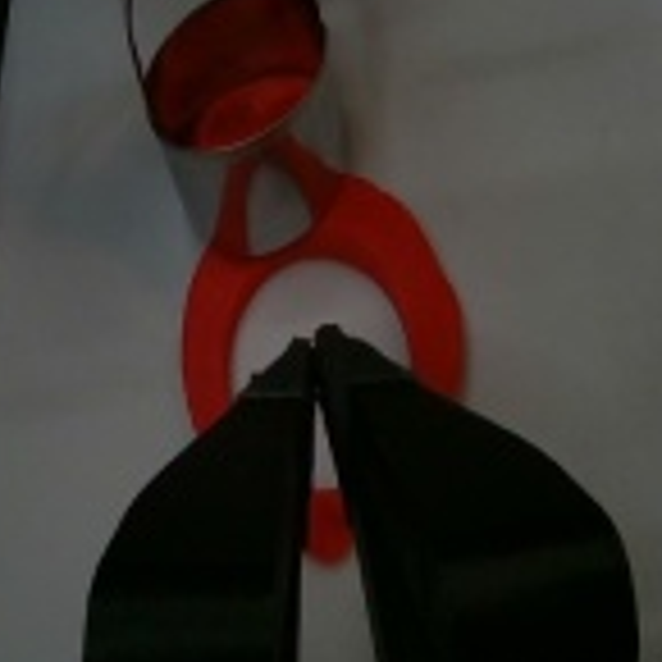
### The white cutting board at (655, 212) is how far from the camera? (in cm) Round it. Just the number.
20

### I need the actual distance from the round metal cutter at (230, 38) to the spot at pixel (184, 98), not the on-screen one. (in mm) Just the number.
18

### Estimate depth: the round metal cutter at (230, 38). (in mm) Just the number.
195

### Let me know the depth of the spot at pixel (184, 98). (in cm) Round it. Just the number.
19

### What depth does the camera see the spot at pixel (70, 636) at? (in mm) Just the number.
190

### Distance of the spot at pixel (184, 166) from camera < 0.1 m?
no

